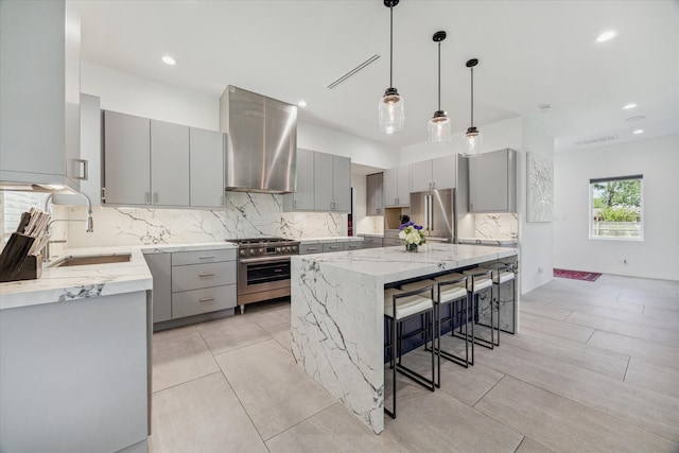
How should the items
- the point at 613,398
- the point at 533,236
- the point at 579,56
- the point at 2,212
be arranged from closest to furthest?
1. the point at 2,212
2. the point at 613,398
3. the point at 579,56
4. the point at 533,236

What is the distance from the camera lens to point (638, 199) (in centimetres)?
554

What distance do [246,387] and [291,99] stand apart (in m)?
3.37

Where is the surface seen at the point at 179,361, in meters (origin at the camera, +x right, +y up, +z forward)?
(-1.34, -1.13, 2.22)

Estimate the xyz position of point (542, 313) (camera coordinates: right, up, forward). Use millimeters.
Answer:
(2618, -1121, 3416)

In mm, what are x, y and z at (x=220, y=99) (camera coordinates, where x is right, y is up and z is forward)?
(-1606, 1714, 3568)

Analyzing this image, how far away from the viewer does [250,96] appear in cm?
339

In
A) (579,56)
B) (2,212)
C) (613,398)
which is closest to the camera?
(2,212)

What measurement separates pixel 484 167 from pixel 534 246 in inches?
64.5

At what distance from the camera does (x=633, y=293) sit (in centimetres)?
432

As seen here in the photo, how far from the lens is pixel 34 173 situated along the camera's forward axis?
0.99 m

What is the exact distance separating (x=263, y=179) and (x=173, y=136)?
1.09m

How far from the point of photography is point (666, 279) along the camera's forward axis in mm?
5234

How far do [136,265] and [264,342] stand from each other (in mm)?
1455

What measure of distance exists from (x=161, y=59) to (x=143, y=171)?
1.17 metres

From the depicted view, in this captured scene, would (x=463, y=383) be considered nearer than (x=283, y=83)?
Yes

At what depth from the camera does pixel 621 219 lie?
576cm

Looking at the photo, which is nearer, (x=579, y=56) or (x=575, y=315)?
(x=579, y=56)

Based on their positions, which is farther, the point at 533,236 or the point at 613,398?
the point at 533,236

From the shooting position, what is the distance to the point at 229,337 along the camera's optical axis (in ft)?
8.78

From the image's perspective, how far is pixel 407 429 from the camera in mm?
1504

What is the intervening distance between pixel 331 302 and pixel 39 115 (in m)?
1.63

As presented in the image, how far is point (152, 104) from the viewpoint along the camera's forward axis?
3145 mm
